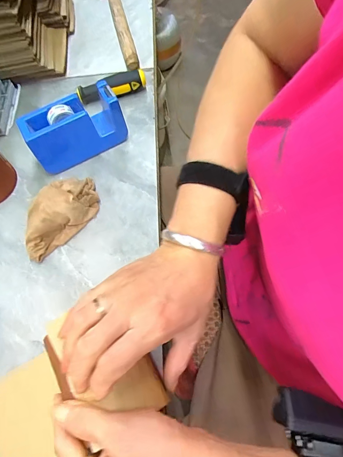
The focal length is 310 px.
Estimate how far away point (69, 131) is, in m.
0.406
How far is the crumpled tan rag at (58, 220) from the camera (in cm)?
39.4
